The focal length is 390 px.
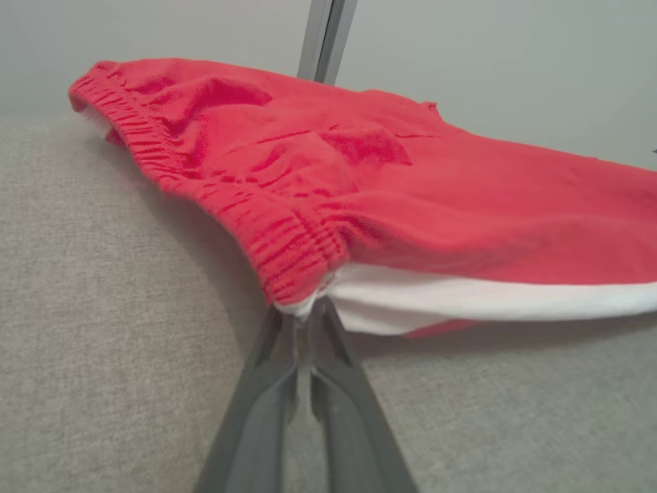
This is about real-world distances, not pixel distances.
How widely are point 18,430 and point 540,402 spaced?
0.166 m

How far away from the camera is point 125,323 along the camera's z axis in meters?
0.122

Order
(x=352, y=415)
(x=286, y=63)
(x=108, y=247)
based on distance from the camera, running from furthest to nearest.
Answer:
1. (x=286, y=63)
2. (x=108, y=247)
3. (x=352, y=415)

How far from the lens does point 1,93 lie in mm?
427

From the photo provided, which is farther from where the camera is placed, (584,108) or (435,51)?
(584,108)

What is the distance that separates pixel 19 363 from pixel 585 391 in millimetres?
198

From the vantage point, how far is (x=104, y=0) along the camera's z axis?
1.372 ft

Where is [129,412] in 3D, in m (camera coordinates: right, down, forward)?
(-0.054, 0.045, 0.101)

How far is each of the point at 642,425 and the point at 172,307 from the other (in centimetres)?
18.4

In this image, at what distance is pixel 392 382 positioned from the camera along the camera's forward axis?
0.433 feet

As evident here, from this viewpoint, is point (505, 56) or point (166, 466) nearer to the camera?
point (166, 466)

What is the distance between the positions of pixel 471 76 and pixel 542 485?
0.697m

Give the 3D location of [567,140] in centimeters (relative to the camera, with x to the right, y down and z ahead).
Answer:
(52.1, -23.1, 88.8)

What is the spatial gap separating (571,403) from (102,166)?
0.755 ft

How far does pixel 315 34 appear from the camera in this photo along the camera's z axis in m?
0.542

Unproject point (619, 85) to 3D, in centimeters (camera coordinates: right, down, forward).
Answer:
(59.1, -32.6, 82.7)

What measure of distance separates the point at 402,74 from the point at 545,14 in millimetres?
254

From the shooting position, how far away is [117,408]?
0.332 feet

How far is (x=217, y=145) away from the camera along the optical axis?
18.7 centimetres

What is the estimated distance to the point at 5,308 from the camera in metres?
0.115

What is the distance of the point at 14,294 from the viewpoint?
0.119 m

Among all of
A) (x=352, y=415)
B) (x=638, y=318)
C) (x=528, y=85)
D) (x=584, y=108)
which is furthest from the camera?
(x=584, y=108)

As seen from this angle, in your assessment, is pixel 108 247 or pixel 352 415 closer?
pixel 352 415
